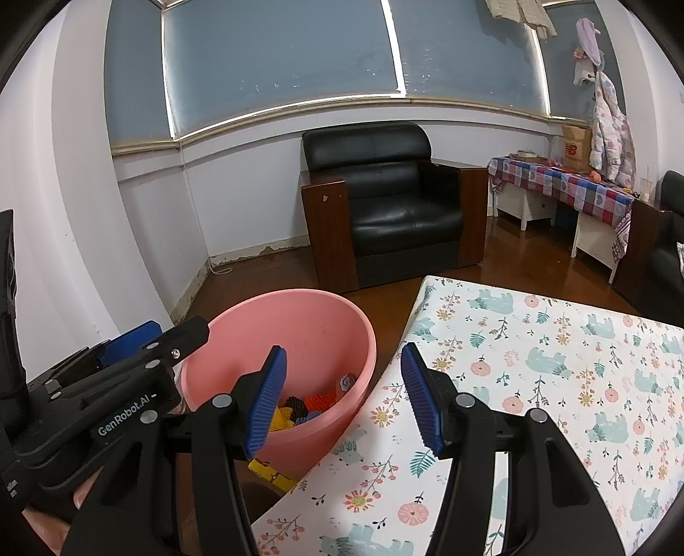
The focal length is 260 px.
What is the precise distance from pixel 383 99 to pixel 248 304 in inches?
66.15

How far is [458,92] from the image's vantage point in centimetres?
145.2

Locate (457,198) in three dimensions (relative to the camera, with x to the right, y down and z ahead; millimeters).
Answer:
(546, -403, 1138)

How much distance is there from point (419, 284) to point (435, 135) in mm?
1167

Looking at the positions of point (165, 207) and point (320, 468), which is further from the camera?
point (165, 207)

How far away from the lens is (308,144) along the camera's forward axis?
4.699 feet

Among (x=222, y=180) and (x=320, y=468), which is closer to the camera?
(x=320, y=468)

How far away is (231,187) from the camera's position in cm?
161.4

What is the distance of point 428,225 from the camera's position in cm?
114.4

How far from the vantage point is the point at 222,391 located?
301mm

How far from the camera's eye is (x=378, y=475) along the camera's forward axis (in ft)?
0.560

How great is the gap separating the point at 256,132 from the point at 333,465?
1.755 m

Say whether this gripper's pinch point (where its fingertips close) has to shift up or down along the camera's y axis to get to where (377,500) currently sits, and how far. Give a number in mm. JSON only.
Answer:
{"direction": "down", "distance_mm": 133}

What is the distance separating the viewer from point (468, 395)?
0.075 m

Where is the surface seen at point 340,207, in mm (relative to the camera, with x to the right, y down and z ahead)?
(-12, -308, 1057)

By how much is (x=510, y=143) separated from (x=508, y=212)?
633 millimetres

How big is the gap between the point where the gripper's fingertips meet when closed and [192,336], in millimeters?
90

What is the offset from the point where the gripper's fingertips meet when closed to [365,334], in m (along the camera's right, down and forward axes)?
(0.023, 0.020, 0.153)

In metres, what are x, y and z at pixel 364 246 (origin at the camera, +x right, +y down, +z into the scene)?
(0.092, -0.156, 1.146)

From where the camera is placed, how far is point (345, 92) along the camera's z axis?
1406 mm

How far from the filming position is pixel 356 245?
3.762 ft

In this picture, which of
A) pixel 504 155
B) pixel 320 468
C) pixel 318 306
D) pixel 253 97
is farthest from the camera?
pixel 504 155

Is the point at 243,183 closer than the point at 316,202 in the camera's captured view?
No

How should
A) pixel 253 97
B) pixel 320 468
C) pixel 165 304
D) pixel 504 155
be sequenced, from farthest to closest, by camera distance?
1. pixel 504 155
2. pixel 253 97
3. pixel 165 304
4. pixel 320 468

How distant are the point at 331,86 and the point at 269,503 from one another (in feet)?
6.355

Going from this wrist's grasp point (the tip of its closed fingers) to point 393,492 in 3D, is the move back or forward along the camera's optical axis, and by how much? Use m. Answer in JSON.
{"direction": "forward", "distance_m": 0.026}

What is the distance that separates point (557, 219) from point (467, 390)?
2324mm
